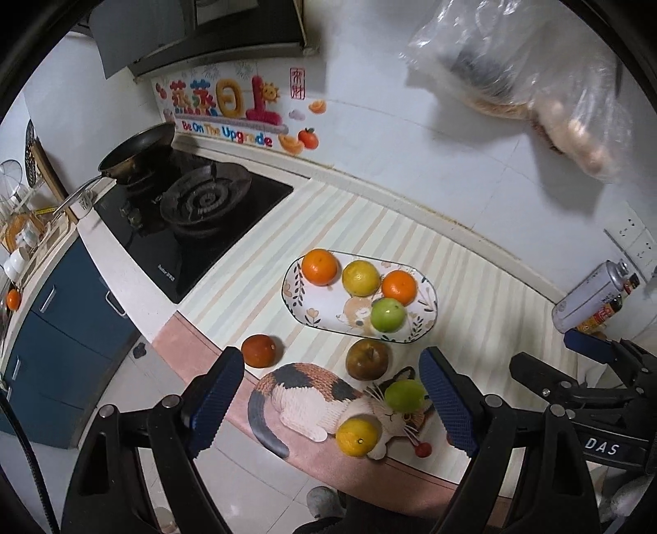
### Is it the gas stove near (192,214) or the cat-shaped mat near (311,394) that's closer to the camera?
The cat-shaped mat.

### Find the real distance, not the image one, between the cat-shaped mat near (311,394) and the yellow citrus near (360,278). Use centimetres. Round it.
20 centimetres.

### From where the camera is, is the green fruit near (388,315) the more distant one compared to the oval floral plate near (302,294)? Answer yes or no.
No.

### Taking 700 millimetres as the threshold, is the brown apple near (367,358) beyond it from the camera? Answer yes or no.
No.

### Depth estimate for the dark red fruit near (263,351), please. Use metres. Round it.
0.35 metres.

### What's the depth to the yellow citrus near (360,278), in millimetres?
410 millimetres.

